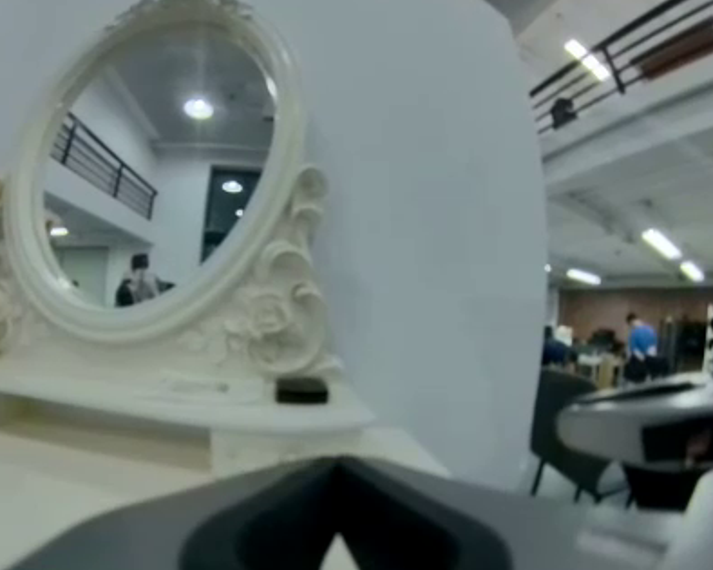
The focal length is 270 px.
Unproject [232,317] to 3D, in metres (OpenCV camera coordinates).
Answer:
(-0.173, 0.043, 0.357)

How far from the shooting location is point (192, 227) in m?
2.849

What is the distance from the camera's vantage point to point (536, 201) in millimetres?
636

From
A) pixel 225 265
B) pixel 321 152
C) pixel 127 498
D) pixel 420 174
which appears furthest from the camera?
pixel 420 174

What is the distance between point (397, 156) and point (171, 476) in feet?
2.056

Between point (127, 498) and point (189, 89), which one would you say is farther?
point (189, 89)

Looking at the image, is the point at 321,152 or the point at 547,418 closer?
the point at 321,152

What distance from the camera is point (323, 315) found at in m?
0.387

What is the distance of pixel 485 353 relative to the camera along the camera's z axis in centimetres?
55.0

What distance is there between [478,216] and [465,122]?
23.2 cm

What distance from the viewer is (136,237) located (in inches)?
105.22

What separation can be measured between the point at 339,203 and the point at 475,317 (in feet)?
1.158

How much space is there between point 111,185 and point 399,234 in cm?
384.6

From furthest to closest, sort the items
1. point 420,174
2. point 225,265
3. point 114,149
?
point 114,149 → point 420,174 → point 225,265

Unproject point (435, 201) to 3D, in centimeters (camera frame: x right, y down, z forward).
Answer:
(15.7, -16.8, 53.9)

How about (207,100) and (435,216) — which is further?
(207,100)

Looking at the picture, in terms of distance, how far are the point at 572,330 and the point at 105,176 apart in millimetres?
7733

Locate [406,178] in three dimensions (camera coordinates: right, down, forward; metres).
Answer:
(0.098, -0.209, 0.524)

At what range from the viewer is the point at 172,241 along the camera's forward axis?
9.153ft

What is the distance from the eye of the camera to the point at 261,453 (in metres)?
0.245

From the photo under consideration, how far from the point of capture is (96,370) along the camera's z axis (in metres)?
0.292

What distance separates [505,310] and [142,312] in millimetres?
683

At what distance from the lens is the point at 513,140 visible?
0.632m
